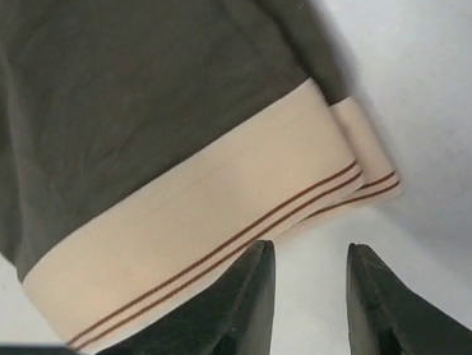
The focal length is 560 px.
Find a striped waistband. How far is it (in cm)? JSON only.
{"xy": [204, 224], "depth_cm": 16.9}
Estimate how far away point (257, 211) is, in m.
0.17
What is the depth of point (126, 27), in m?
0.16
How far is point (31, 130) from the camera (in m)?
0.17
